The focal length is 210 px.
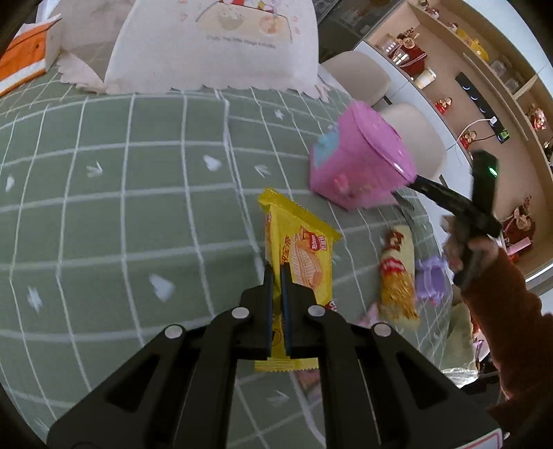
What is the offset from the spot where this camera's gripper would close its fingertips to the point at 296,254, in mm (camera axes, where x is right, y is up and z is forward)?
(14, 13, 5)

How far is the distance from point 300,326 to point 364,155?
0.141 meters

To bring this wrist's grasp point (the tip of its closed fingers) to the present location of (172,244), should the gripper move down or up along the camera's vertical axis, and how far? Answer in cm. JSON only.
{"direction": "up", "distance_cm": 1.9}

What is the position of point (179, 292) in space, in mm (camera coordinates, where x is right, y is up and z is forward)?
(-59, -45, 117)

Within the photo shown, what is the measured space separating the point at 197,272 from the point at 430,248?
419 millimetres

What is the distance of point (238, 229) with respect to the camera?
0.512 feet

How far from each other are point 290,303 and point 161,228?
97 millimetres

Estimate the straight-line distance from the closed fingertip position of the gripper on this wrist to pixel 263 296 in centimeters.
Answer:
4.1

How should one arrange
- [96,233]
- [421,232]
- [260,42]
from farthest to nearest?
[421,232]
[260,42]
[96,233]

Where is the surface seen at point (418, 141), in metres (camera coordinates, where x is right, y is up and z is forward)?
(0.631, 0.345, 0.732)

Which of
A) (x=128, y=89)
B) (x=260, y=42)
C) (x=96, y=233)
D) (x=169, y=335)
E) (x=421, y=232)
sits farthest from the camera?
(x=421, y=232)

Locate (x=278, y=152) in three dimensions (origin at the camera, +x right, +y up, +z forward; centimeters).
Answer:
(0.4, 7.1, 21.7)

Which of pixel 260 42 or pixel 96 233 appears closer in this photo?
pixel 96 233

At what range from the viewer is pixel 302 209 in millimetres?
150

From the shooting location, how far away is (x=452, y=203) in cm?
19.5

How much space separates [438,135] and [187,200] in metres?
1.036

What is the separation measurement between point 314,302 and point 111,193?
5.73 inches

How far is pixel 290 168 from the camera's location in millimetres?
215

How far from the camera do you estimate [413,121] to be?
2.300 feet

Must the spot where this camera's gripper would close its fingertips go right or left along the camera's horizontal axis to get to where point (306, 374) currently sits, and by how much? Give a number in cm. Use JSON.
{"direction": "right", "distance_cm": 2.5}

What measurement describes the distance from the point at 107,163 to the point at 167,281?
0.102 m

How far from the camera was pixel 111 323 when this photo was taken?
0.284 ft

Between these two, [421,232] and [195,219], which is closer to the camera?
[195,219]

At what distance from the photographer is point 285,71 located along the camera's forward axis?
286 millimetres

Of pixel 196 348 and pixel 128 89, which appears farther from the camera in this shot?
pixel 128 89

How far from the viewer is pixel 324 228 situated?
0.541 feet

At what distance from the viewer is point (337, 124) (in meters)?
0.194
